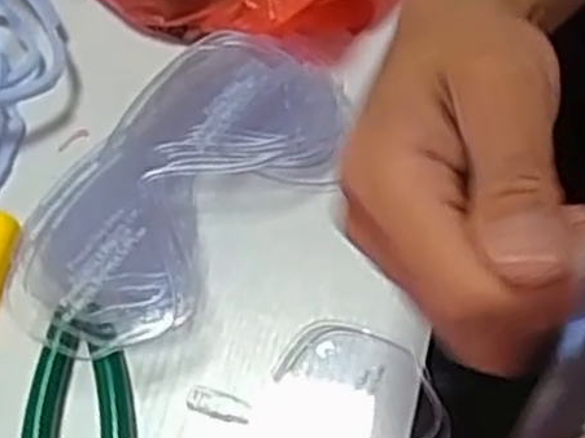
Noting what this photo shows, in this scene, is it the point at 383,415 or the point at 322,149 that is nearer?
the point at 383,415

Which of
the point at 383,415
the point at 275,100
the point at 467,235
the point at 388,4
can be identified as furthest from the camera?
the point at 388,4

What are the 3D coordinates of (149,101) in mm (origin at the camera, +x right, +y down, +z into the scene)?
(-60, -50, 408)

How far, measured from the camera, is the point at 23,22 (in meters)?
0.454

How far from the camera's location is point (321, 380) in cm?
37.1

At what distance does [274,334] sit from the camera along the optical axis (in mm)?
382

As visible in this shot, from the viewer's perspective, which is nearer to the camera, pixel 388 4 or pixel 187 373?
pixel 187 373

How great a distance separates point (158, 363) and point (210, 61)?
0.426ft

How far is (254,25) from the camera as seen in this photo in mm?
415

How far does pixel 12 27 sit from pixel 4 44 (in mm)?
11

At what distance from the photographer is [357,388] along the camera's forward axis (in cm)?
36.7

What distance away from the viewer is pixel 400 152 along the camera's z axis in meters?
0.228

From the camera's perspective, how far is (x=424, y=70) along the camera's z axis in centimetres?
23.5

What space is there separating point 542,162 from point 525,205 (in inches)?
0.56

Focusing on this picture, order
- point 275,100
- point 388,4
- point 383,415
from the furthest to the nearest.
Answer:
point 388,4
point 275,100
point 383,415

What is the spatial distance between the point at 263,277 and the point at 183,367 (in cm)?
4.9

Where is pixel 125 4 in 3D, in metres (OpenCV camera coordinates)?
(-0.077, -0.099, 0.445)

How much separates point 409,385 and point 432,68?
166mm

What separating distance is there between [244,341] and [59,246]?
81mm

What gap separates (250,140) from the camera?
395 mm

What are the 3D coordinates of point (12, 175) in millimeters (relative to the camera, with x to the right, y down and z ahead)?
(-120, -19, 422)

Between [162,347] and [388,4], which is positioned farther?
[388,4]

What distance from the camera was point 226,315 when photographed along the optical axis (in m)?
0.387
